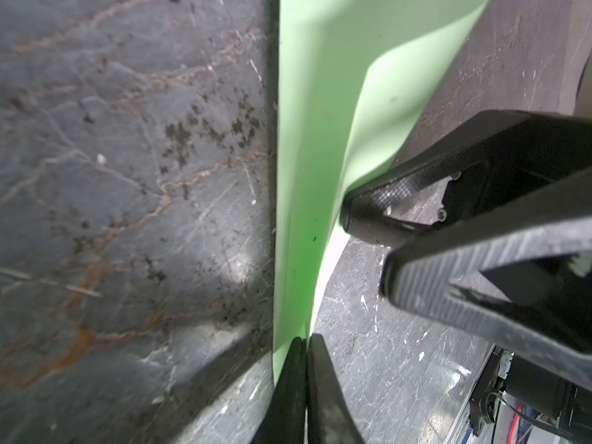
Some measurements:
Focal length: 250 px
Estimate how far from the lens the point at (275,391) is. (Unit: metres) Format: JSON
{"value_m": 0.074}
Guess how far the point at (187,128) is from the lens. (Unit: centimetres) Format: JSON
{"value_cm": 7.0}
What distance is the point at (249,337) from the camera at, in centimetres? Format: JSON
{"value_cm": 9.5}
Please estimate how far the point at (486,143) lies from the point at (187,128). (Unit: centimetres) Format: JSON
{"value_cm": 10.1}
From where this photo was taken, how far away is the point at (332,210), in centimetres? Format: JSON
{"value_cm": 10.2}
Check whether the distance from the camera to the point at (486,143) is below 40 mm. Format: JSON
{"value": false}
